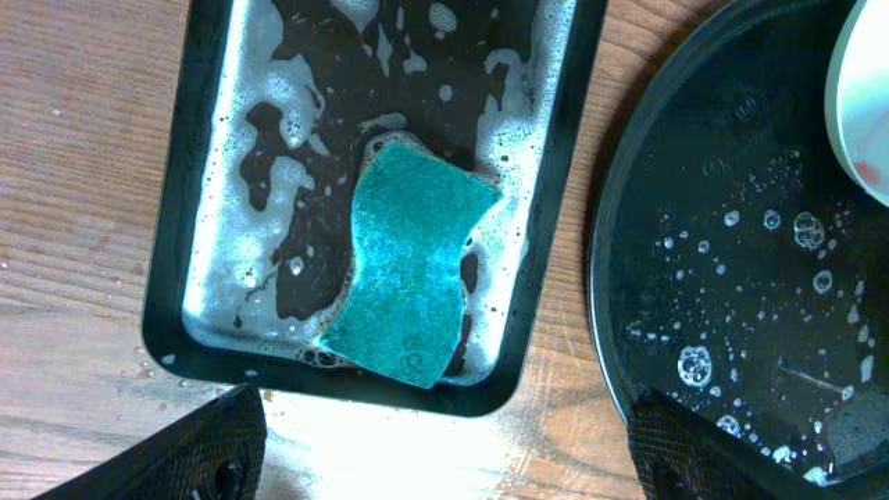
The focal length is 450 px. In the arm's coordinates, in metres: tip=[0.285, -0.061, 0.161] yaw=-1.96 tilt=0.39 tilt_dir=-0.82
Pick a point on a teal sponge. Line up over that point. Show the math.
Teal sponge: pixel (410, 264)
Spot straight below the gripper: (401, 287)
Error right in the image ≈ 0.005 m
Error up in the image ≈ 0.013 m
Image right, in the arm's axes = (cos(yaw), sin(yaw)) = (cos(-1.96), sin(-1.96)) = (-0.379, -0.925)
Image up, in the arm's axes = (-sin(yaw), cos(yaw)) = (0.925, -0.379)
Move = error right × image right + error up × image up = 0.005 × (-0.379, -0.925) + 0.013 × (0.925, -0.379) = (0.010, -0.010) m
New position = tip + move = (0.285, -0.061) + (0.010, -0.010) = (0.295, -0.071) m
Length of the move = √(0.010² + (-0.010)²) = 0.014 m
Lined up before the move (within 0.02 m)? 0.014 < 0.02, so yes
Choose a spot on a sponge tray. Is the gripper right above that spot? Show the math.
Sponge tray: pixel (164, 299)
Spot straight below the gripper: (401, 287)
Error right in the image ≈ -0.119 m
Error up in the image ≈ -0.005 m
Image right, in the arm's axes = (cos(yaw), sin(yaw)) = (cos(-1.96), sin(-1.96)) = (-0.379, -0.925)
Image up, in the arm's axes = (-sin(yaw), cos(yaw)) = (0.925, -0.379)
Move = error right × image right + error up × image up = -0.119 × (-0.379, -0.925) + (-0.005) × (0.925, -0.379) = (0.040, 0.112) m
New position = tip + move = (0.285, -0.061) + (0.040, 0.112) = (0.325, 0.051) m
Length of the move = √(0.040² + 0.112²) = 0.119 m
Lined up (within 0.02 m)? 0.119 ≥ 0.02, so no
